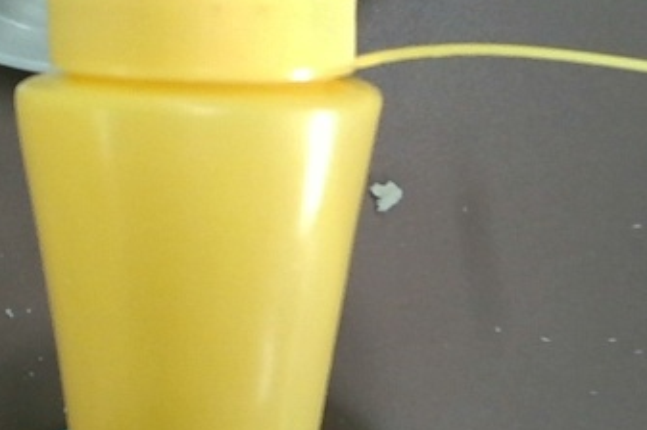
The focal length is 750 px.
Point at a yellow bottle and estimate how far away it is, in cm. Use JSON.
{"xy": [196, 141], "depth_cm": 7.2}
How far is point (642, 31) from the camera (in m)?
0.219
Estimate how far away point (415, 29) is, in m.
0.221
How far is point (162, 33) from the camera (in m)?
0.072
